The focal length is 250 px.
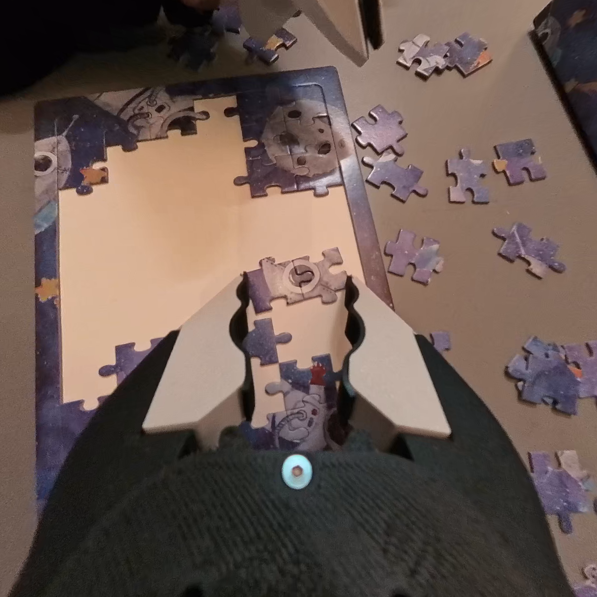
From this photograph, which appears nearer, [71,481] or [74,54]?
[71,481]

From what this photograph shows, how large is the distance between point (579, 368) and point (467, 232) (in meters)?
0.105

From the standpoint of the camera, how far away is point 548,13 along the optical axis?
0.184m

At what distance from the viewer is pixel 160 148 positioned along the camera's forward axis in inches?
6.79

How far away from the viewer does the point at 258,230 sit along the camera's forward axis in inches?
6.46

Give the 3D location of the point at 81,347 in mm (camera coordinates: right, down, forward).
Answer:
(-129, 29, 149)

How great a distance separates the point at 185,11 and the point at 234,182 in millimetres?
131

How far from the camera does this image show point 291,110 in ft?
0.590

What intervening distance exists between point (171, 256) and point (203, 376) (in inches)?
4.41

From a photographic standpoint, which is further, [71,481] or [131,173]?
[131,173]

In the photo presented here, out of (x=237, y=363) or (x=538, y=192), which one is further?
(x=538, y=192)

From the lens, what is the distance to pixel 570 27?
0.576ft

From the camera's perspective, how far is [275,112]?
0.179m

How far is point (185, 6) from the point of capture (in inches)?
6.84

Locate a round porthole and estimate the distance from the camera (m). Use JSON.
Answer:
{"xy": [300, 278], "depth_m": 0.159}

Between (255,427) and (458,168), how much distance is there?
0.214 m

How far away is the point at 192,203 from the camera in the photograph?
0.166 metres

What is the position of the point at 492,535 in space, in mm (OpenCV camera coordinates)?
(33, 40, 42)
